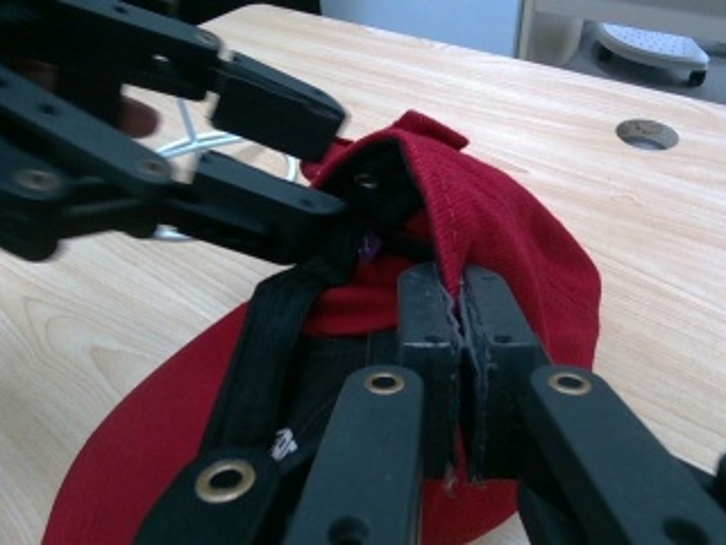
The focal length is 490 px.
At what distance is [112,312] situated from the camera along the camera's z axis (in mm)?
305

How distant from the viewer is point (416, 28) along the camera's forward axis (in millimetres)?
1528

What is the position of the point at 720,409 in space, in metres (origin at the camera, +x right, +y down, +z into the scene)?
(0.172, 0.066, 0.223)

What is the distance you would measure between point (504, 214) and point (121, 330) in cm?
24.4

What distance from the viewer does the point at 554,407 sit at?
0.063 metres

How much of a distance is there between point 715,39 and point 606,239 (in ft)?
3.859

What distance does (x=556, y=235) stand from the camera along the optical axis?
0.163 metres

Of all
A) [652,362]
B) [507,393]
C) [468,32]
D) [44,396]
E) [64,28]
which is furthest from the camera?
[468,32]

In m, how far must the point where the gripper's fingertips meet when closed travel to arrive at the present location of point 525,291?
0.027

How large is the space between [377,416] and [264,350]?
0.072 metres

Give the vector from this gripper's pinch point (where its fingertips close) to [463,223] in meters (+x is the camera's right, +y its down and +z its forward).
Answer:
(0.006, -0.018, 0.002)

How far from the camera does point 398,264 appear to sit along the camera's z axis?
0.159 m

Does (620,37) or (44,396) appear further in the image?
(620,37)

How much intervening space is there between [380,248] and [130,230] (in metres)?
0.072

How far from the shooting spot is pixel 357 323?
0.145 metres

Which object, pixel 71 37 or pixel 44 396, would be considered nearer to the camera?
pixel 71 37

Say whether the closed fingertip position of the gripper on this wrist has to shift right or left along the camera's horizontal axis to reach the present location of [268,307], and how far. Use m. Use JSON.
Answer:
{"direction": "left", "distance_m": 0.045}

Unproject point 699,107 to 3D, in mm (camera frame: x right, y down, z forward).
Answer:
(300, -147, 413)

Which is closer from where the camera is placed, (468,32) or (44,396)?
(44,396)

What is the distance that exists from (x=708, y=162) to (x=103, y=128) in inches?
16.04

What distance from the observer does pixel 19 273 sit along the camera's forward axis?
337 mm

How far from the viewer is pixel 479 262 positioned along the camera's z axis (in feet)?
0.400

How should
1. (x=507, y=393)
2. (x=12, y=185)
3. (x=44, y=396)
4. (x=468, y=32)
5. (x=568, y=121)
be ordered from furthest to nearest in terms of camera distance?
(x=468, y=32)
(x=568, y=121)
(x=44, y=396)
(x=12, y=185)
(x=507, y=393)

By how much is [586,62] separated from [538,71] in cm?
147.4

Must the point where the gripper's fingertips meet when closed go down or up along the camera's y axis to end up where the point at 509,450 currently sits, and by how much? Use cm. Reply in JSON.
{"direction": "down", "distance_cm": 2.2}

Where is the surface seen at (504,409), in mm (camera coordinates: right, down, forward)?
(23, 22, 76)

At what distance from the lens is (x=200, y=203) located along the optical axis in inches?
4.26
